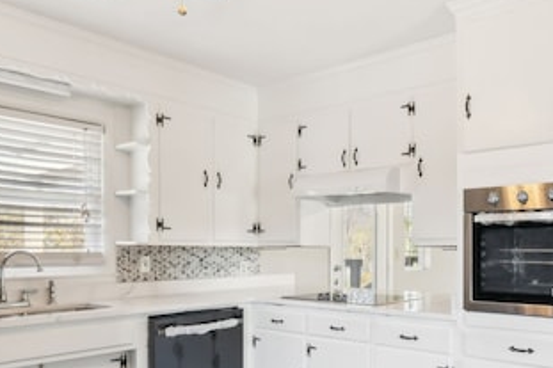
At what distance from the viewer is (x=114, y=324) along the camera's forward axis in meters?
3.11

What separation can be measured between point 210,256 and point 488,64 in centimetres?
251

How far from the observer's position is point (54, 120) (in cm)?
368

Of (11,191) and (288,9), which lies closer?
(288,9)

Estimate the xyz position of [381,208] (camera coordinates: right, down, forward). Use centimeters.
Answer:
(79, 19, 394)

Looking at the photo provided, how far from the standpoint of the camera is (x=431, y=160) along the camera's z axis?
3.07 m

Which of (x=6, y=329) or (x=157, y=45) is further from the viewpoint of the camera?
(x=157, y=45)

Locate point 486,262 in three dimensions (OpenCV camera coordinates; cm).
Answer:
(102, 38, 246)

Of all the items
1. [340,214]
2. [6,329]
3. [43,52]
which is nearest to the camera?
[6,329]

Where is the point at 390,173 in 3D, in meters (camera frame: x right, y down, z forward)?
(0.71, -0.06, 3.26)

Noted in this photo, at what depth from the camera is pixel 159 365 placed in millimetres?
3204

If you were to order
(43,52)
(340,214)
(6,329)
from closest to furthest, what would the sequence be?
(6,329)
(43,52)
(340,214)

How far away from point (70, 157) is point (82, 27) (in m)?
0.79

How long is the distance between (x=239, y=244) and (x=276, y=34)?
5.13 ft

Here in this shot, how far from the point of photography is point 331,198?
3903 millimetres

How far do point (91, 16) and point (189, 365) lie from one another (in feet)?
6.66

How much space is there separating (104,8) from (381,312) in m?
2.17

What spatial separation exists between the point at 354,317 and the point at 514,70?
1.61 m

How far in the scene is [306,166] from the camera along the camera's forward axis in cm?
388

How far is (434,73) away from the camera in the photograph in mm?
3134

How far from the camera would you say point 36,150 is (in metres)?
3.62

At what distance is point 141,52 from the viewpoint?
3.76 m

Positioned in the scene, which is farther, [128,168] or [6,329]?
[128,168]
